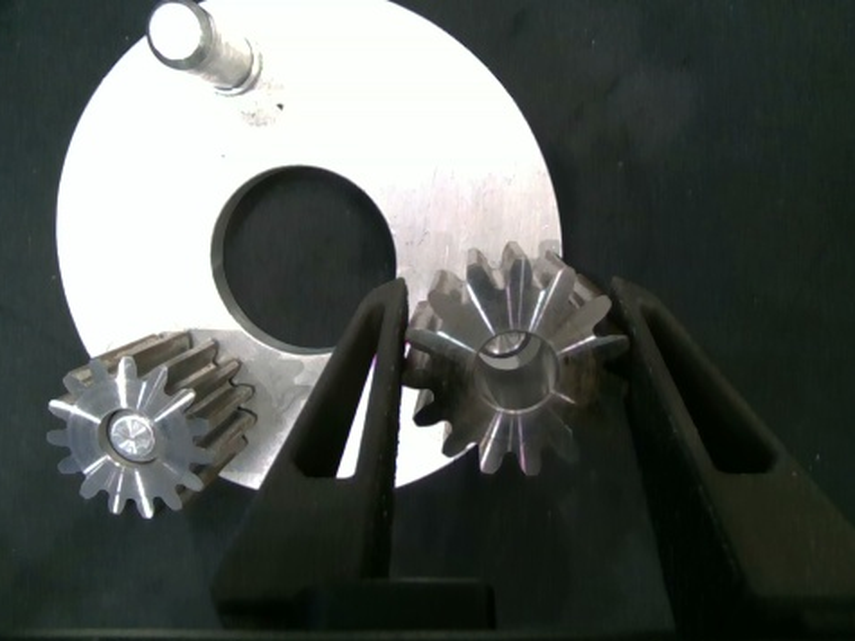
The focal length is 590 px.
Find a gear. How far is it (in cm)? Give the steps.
Pixel: (506, 357)
Endpoints: (465, 449), (555, 254)
Apparent size = √((555 − 465)² + (449 − 254)²) = 215 px
True size ≈ 4.0 cm
Distance from the camera = focal length × true size ÷ apparent size = 590 × 4.0 ÷ 215 = 11.0 cm
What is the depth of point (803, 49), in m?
0.146
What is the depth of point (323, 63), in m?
0.146
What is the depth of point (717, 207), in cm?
15.4
